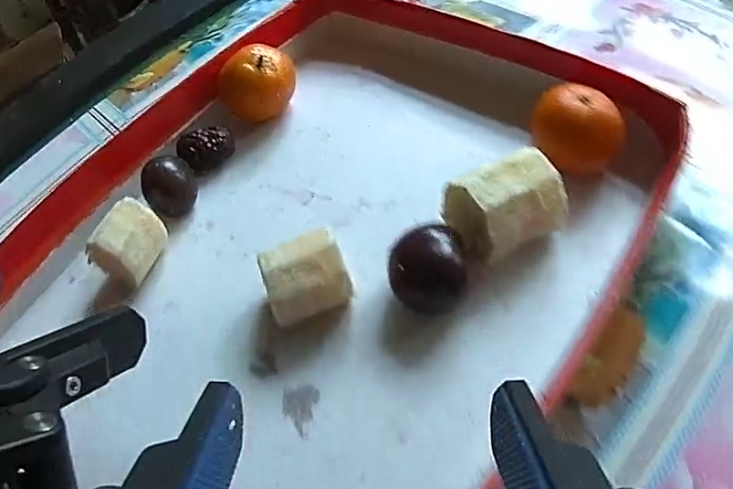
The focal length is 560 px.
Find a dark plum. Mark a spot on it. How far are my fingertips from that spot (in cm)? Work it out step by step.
Where the fingertips would meet: at (367, 410), depth ≈ 12.9 cm
Dark plum: at (426, 269), depth ≈ 17.5 cm
Forward = object depth − fingertip depth = 17.5 − 12.9 = 4.6 cm
Right of the fingertips ≈ 1.9 cm
Down from the fingertips ≈ -3.2 cm
Straight-line distance = √(forward² + right² + down²) = √(4.6² + 1.9² + (-3.2)²) = 5.9 cm
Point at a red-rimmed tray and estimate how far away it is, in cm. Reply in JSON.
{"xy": [661, 192], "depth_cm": 17.9}
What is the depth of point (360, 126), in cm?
24.8
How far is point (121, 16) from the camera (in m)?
1.180
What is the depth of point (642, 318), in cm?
17.8
